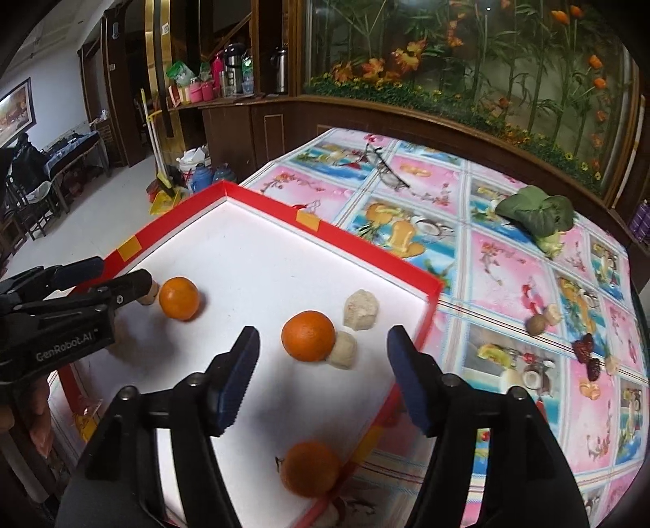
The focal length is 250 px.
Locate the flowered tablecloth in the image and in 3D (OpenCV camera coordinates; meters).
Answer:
[508,260], at (0.221, -0.009, 0.238)

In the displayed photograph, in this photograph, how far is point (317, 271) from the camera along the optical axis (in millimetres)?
207

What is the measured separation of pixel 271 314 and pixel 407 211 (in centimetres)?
20.7

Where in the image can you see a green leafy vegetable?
[536, 213]

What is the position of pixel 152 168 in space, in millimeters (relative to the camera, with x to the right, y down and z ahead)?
(-1895, -1110, 2165)

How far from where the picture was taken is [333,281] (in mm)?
201

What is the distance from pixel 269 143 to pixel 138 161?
97.66 inches

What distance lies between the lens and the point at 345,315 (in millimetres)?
171

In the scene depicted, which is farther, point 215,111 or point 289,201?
point 215,111

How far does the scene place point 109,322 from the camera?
0.09 meters

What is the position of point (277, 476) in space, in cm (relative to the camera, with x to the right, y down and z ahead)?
(-2.5, 11.8, 10.3)

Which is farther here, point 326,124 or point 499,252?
point 326,124

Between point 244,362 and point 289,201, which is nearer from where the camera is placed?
point 244,362

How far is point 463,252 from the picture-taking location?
244 mm

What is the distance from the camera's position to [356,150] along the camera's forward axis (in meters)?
0.41

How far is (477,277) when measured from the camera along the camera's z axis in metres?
0.22

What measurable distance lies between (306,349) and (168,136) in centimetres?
212.8

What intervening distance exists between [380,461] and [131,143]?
3557mm

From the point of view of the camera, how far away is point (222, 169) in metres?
1.25
